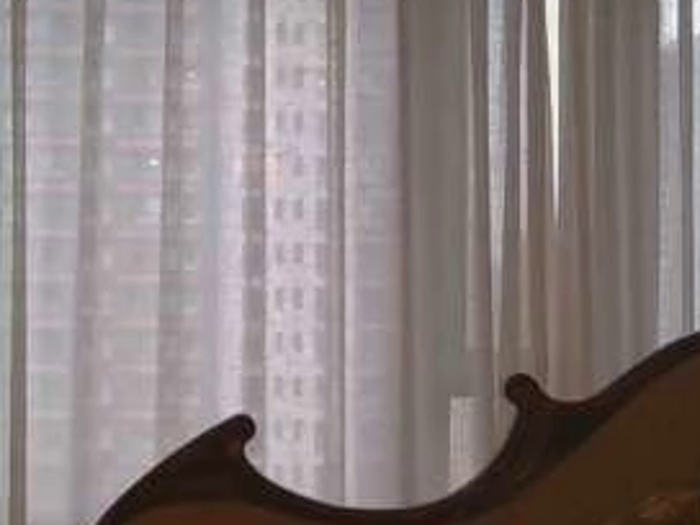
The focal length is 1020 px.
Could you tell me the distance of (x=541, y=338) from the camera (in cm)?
264.9

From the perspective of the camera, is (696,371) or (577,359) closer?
(696,371)

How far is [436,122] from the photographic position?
265.5 centimetres

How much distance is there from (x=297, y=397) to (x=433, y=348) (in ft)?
1.220

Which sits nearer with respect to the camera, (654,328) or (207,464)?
(207,464)

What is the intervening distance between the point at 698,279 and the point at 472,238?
0.638 meters

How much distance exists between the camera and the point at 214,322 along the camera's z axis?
254.5 centimetres

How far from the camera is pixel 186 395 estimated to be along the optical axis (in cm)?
252.2

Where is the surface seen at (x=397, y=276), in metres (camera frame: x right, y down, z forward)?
(0.122, 0.039, 2.608)

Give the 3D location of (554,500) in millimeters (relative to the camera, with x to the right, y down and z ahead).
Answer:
(399, 466, 1946)

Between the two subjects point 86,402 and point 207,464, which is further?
point 86,402

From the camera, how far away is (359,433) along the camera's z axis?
256.3 centimetres

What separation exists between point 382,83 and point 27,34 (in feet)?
2.909

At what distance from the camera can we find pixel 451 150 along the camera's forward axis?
265.4 cm

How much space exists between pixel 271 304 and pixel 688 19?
136.9 cm

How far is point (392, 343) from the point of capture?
259.2 cm

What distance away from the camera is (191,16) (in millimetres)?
2601

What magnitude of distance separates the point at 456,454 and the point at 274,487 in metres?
0.757

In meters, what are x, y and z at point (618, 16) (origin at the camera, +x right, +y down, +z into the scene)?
(0.719, -0.654, 2.755)

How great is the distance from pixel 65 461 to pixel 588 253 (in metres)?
1.442

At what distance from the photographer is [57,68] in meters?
2.554
